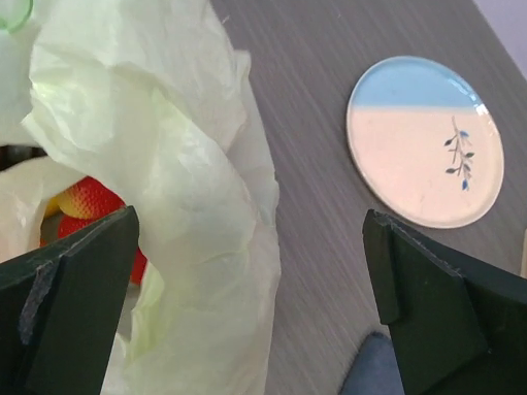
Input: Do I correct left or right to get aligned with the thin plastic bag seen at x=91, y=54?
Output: The answer is left.
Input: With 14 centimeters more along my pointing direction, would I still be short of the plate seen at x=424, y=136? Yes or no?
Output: yes
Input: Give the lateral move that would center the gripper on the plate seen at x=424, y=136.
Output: That's 0.192 meters to the right.
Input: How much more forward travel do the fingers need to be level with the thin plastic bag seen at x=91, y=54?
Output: About 0.049 meters along the axis.
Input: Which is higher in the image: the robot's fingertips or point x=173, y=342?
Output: The robot's fingertips are higher in the image.
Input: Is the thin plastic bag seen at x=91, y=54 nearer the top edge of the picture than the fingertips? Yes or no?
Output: Yes.
